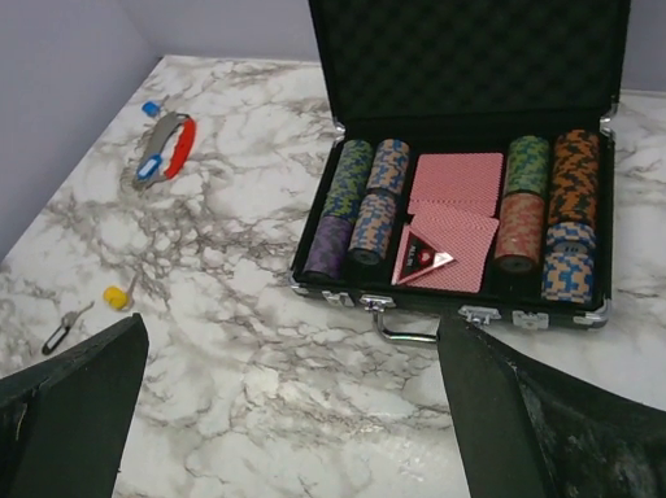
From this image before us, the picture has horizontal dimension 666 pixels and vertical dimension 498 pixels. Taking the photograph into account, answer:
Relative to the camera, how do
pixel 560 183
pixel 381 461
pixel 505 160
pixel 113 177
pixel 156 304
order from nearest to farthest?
pixel 381 461
pixel 560 183
pixel 505 160
pixel 156 304
pixel 113 177

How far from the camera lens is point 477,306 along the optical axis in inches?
17.82

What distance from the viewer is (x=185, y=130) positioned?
31.17 inches

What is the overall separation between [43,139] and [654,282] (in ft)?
2.90

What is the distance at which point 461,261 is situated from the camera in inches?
19.30

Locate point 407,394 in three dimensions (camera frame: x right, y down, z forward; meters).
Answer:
(0.068, 0.135, 0.470)

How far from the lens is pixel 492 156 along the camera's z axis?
54.6 cm

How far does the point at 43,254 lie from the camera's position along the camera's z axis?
2.481ft

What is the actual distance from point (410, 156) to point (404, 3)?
15.7cm

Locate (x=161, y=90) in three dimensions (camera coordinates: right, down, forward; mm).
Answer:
(-301, -279, 886)

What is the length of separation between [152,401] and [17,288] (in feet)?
1.12

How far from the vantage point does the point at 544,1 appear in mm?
478

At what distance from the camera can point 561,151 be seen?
1.653ft

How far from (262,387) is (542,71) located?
0.42 meters

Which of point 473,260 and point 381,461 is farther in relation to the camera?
point 473,260

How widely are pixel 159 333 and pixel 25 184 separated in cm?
43.2

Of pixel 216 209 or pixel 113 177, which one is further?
pixel 113 177

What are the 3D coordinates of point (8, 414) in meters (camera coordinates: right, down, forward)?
(-0.053, 0.027, 0.080)

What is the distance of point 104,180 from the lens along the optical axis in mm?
801

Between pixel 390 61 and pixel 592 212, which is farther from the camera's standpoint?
pixel 390 61

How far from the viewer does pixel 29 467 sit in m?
0.09

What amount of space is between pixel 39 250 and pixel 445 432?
25.85 inches

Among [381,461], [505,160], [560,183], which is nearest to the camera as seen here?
[381,461]
